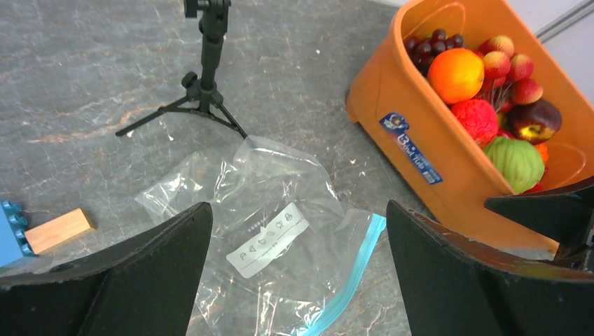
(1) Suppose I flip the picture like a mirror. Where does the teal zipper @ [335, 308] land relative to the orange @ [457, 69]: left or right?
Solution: right
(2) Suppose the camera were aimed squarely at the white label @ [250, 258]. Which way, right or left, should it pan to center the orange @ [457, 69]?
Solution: right
